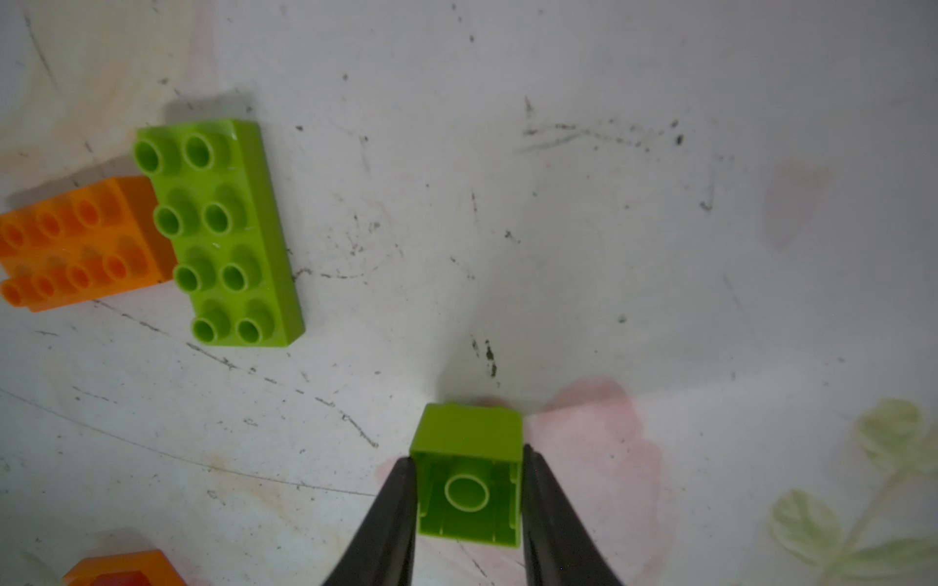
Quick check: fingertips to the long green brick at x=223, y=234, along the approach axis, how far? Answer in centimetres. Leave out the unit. 2.4
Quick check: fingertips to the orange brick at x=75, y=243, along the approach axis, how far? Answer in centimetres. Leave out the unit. 3.5
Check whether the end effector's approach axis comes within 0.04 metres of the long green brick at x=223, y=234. Nope
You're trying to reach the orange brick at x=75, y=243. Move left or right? left
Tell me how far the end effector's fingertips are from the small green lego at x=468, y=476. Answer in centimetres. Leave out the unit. 0.2
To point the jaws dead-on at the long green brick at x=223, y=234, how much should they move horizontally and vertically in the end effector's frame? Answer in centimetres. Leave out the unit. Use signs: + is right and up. [-6.8, 5.9]
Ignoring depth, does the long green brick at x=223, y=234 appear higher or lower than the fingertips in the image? Higher
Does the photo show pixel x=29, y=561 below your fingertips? Yep
